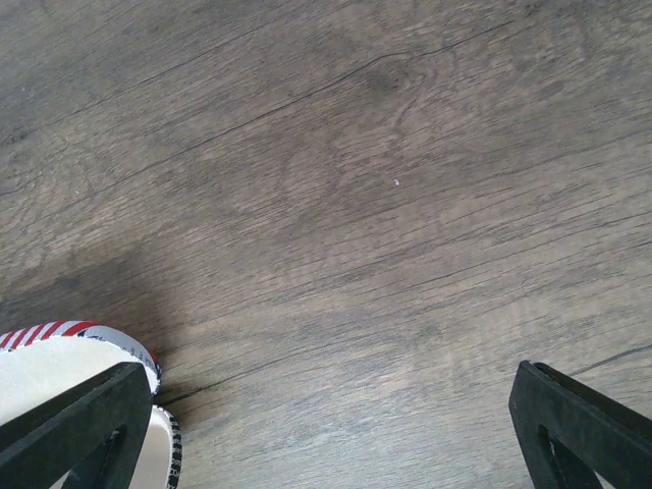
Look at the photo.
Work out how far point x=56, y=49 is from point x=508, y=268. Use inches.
9.6 inches

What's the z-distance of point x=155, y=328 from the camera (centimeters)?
19.8 centimeters

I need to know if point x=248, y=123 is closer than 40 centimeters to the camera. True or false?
true

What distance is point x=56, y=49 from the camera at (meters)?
0.200 meters

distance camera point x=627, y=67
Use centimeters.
16.2 centimeters

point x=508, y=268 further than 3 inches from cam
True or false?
true

